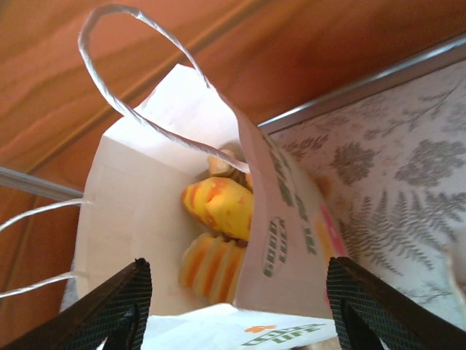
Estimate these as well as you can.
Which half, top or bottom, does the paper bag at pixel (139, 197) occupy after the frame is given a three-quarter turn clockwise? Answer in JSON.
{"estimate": "bottom"}
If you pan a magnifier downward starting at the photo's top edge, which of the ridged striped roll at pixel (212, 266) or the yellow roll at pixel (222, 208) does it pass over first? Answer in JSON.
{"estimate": "the yellow roll"}
